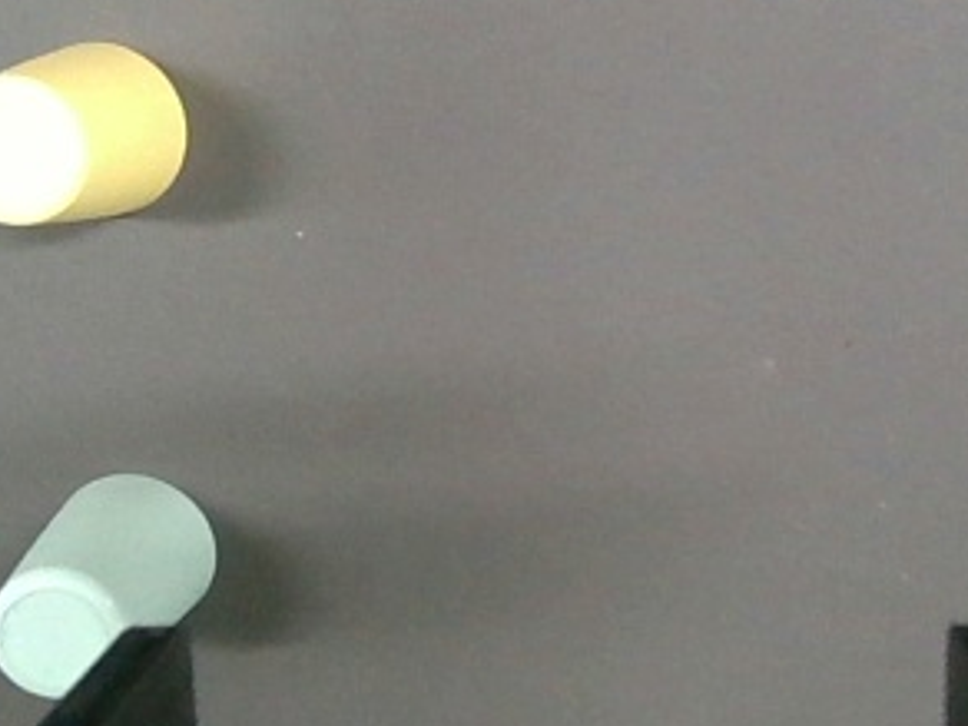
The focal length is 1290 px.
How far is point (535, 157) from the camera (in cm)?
56.3
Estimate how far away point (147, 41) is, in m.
0.553
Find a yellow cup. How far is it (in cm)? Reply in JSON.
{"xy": [71, 134], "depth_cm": 47.8}
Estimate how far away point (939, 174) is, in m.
0.567
